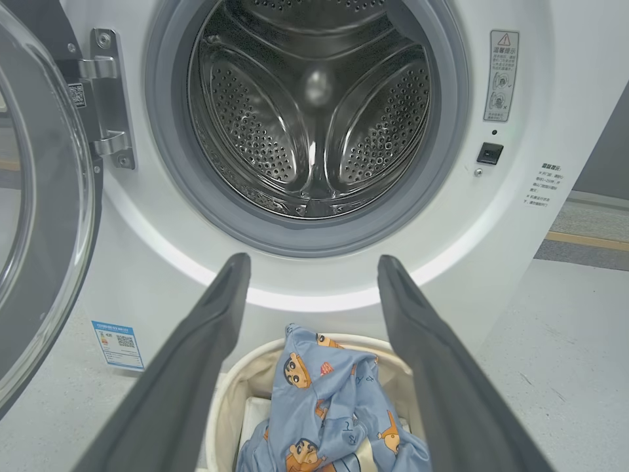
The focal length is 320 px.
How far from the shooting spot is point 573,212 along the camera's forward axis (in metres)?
1.329

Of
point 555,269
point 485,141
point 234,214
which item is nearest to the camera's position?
point 485,141

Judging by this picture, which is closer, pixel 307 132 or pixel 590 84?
pixel 590 84

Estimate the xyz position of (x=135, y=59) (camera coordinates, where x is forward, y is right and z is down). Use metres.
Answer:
(0.348, -0.189, -0.188)

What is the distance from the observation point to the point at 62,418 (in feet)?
1.764

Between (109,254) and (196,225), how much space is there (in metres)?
0.133

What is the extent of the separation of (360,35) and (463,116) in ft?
1.390

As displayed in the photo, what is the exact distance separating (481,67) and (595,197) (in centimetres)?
161.1

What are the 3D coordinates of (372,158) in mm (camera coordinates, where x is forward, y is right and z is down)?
(747, 138, -180)

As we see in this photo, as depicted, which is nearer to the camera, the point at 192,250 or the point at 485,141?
the point at 485,141

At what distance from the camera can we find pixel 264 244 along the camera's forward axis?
45.2 centimetres

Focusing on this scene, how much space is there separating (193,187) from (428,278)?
33.4cm

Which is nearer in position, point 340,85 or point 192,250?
point 192,250

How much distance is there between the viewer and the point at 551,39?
0.289 m

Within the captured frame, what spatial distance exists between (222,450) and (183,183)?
322 millimetres

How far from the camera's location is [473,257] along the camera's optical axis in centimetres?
40.9

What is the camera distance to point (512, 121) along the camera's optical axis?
34.3cm

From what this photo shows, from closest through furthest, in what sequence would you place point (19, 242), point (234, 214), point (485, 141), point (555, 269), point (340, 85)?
point (19, 242)
point (485, 141)
point (234, 214)
point (340, 85)
point (555, 269)

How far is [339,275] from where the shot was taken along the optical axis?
465mm

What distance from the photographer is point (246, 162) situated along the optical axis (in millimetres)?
816

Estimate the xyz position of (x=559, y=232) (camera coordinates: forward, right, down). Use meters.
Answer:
(1.178, 0.947, -0.015)

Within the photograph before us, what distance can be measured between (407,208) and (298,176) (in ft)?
1.510

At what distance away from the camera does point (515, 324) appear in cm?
89.4
